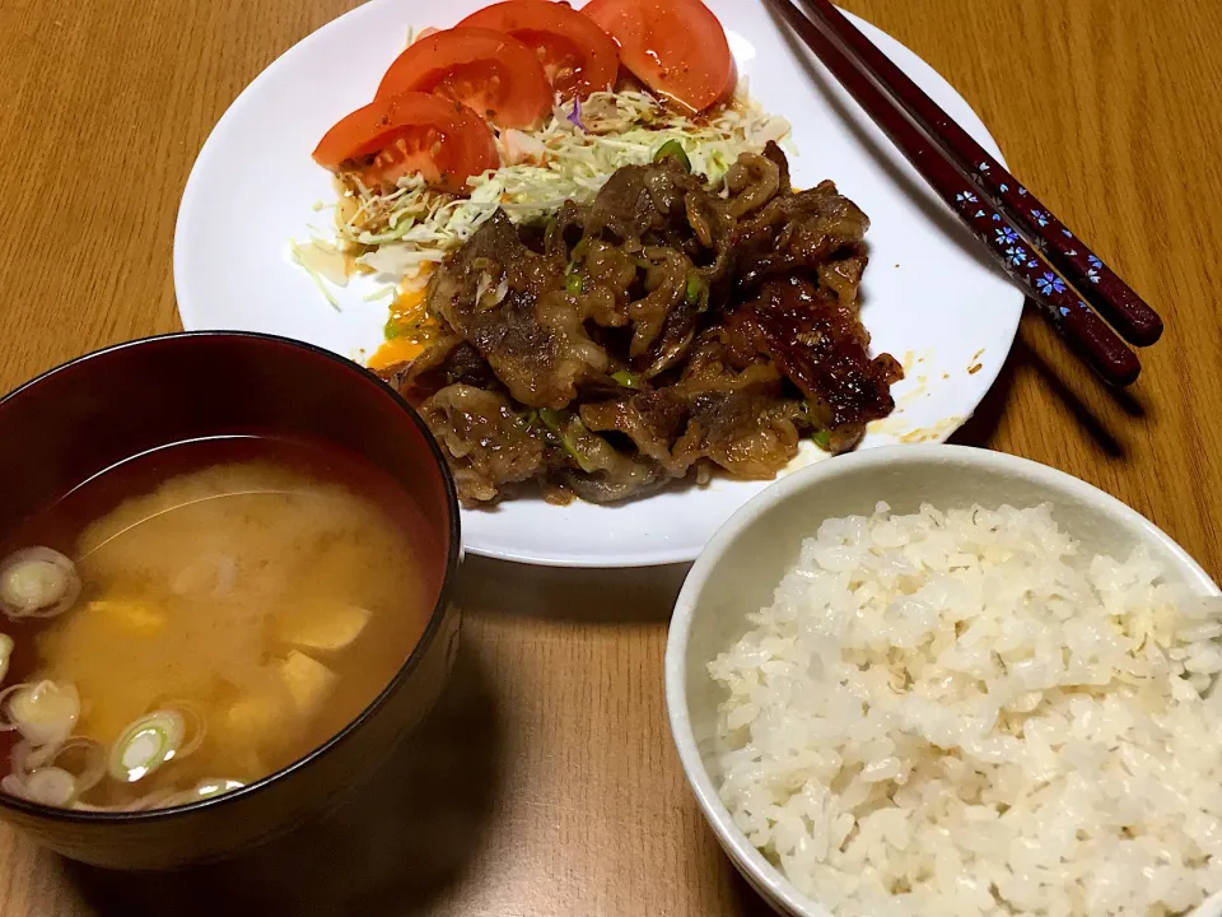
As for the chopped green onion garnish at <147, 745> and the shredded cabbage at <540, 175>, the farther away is the shredded cabbage.
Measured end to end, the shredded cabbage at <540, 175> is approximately 159 mm.
